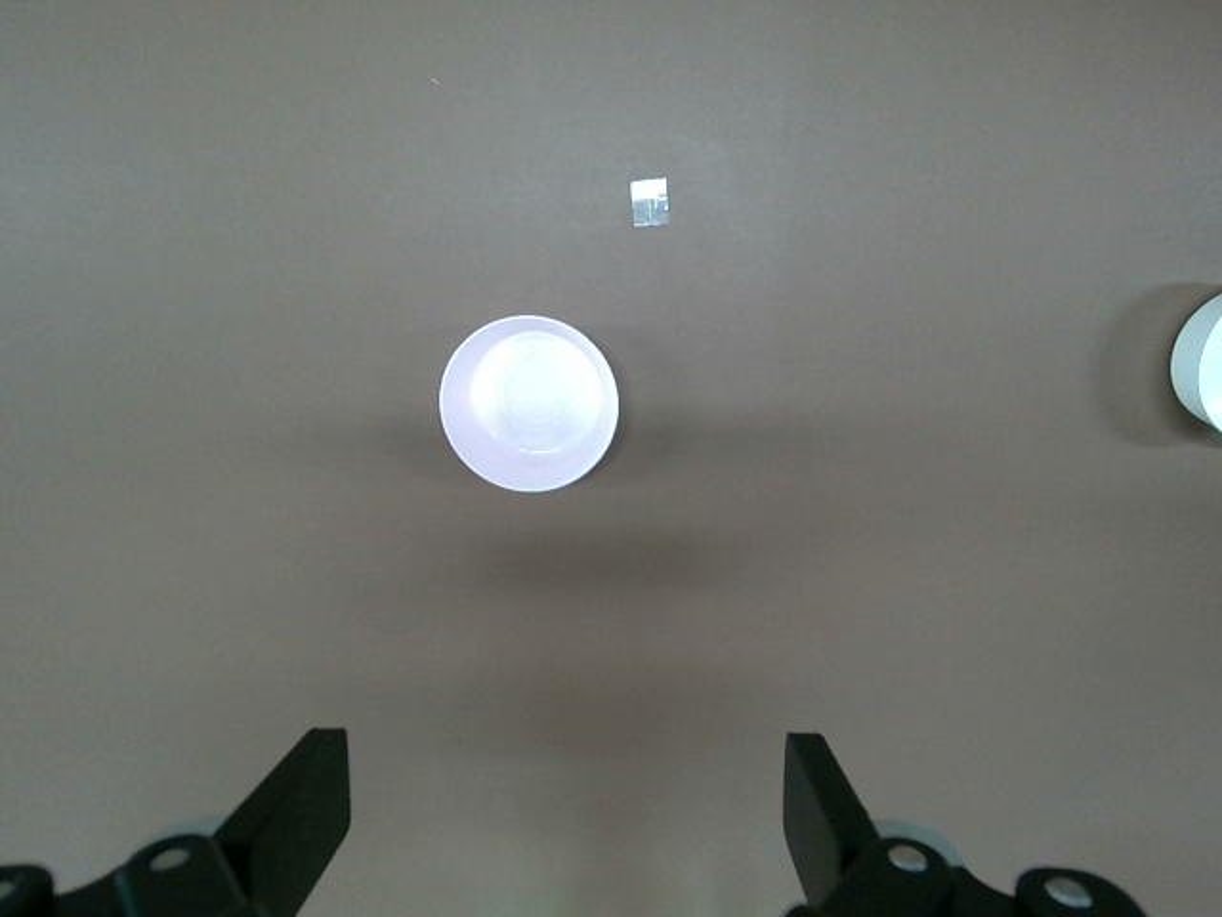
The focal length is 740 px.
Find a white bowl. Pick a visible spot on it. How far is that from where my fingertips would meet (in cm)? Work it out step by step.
Where the fingertips would meet: pixel (570, 746), depth ≈ 16.4 cm
White bowl: pixel (527, 386), depth ≈ 52.8 cm
Forward = object depth - fingertip depth = 52.8 - 16.4 = 36.4 cm
Right of the fingertips ≈ -5.3 cm
Down from the fingertips ≈ -11.9 cm
Distance = √(forward² + right² + down²) = √(36.4² + (-5.3)² + (-11.9)²) = 38.7 cm
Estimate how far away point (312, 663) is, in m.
0.584
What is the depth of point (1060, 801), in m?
0.611
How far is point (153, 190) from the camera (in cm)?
49.5
